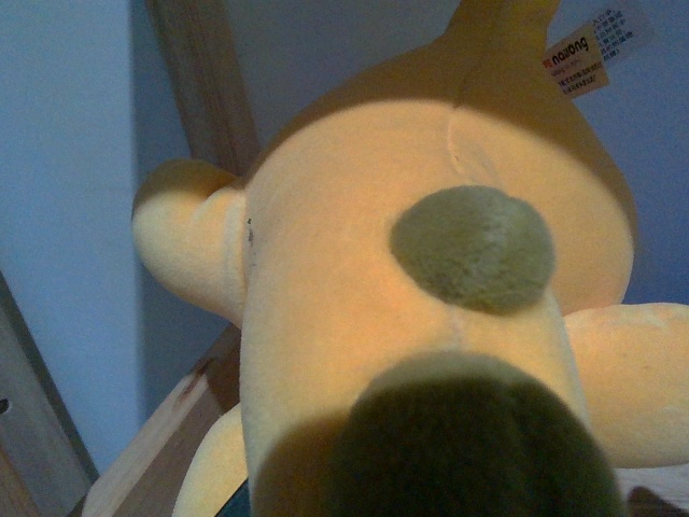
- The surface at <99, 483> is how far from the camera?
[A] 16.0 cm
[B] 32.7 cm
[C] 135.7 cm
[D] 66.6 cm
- A
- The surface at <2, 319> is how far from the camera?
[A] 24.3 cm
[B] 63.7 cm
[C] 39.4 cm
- C
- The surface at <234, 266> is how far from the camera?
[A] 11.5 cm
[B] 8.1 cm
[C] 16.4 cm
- A
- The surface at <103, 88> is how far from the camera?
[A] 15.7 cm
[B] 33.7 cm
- B
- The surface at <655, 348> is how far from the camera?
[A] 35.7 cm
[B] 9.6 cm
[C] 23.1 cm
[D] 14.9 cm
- B
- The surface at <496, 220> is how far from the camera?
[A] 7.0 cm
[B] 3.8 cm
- A
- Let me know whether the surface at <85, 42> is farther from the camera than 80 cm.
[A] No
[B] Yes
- A
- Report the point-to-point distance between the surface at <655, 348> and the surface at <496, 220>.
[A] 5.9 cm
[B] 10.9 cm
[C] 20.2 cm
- A
